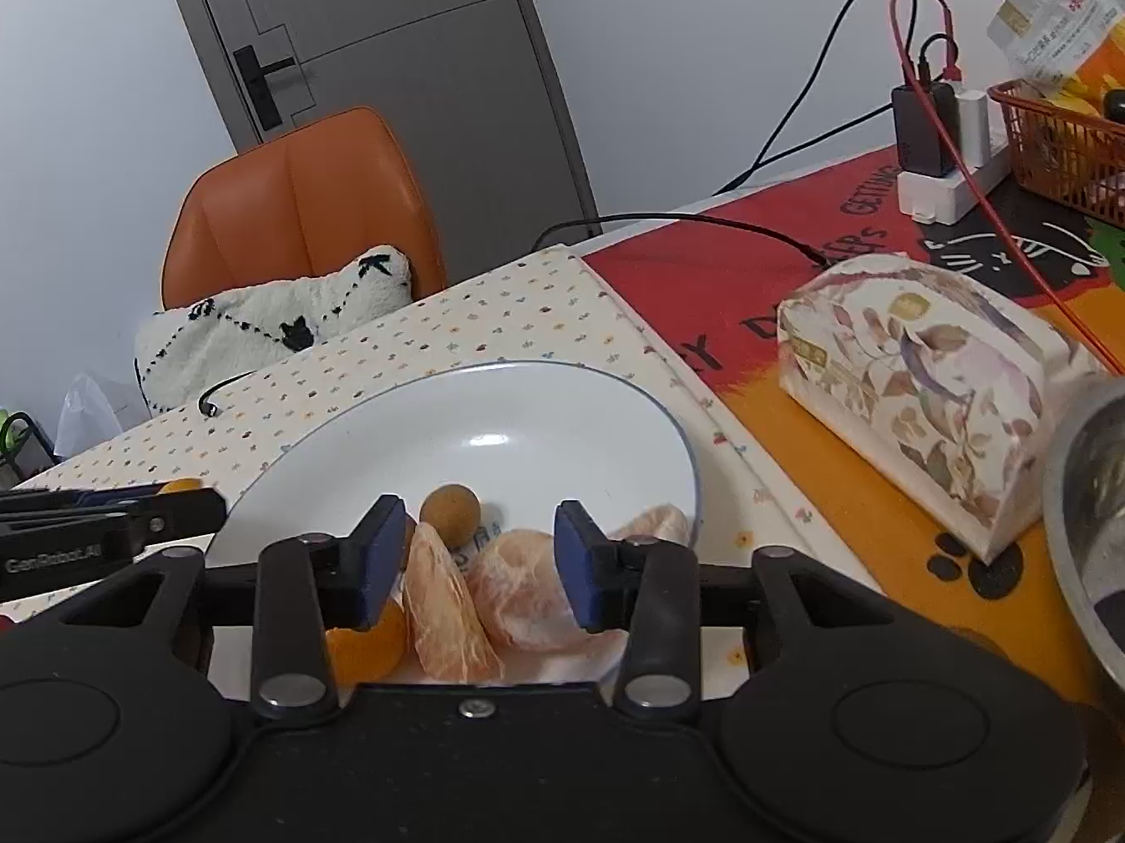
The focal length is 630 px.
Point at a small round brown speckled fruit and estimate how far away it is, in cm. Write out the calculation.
Position in the image: (452, 510)
Opposite edges: (432, 492), (474, 533)
Size in the image = √((474 − 432)² + (533 − 492)²) = 59 px
Real size ≈ 2.5 cm
Depth = focal length × real size / size in the image = 630 × 2.5 / 59 = 26.7 cm
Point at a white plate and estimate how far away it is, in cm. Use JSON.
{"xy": [531, 435], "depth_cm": 29.2}
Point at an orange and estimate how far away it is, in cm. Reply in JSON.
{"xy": [359, 657], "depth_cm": 19.5}
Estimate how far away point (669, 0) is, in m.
0.966
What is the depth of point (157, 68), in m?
1.389
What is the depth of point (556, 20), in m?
1.461
